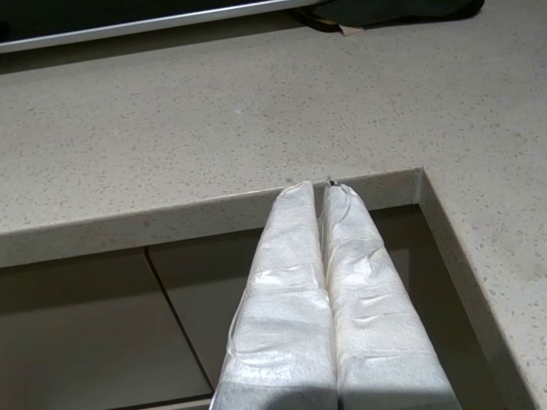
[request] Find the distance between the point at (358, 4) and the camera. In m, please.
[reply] 0.473 m
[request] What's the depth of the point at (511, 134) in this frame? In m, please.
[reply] 0.347 m
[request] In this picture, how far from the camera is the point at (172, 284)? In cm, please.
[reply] 39.6 cm
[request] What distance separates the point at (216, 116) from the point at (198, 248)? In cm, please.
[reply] 11.6 cm
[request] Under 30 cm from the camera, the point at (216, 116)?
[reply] no
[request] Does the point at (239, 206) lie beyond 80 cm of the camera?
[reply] no
